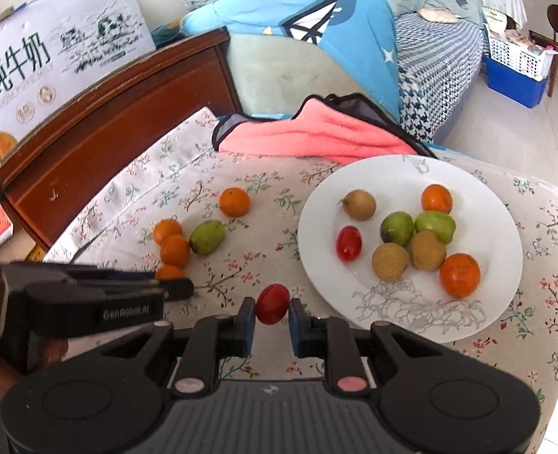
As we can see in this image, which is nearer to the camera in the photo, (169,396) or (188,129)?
(169,396)

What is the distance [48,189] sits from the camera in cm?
30.0

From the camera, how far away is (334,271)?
0.676 ft

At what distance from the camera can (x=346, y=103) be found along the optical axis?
1.085 ft

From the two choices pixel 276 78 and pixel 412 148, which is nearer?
pixel 412 148

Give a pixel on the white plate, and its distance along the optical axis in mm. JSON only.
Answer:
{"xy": [404, 175], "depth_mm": 266}

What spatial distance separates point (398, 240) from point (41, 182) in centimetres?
45.1

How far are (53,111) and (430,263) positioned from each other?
495 millimetres

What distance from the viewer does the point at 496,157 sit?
2.392ft

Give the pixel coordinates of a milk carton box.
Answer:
[50,64]

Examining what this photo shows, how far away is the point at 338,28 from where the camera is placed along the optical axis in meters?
0.293

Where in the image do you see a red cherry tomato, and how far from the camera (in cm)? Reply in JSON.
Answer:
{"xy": [271, 303], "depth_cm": 13.8}

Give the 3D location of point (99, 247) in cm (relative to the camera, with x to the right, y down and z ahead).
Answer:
(-24.3, 2.5, 31.9)

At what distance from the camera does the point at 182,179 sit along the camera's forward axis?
14.87 inches

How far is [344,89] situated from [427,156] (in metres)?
0.163

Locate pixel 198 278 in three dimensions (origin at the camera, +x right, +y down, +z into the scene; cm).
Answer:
(-7.3, 4.7, 24.2)

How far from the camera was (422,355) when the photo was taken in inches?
2.71

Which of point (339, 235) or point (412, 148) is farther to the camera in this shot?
point (412, 148)

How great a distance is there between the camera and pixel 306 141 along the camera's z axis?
0.336 m

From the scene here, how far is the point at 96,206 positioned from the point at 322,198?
0.322 m
